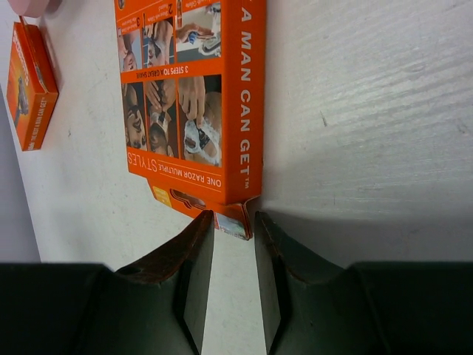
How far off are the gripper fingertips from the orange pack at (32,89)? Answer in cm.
33.6 centimeters

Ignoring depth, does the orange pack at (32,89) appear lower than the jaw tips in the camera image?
no

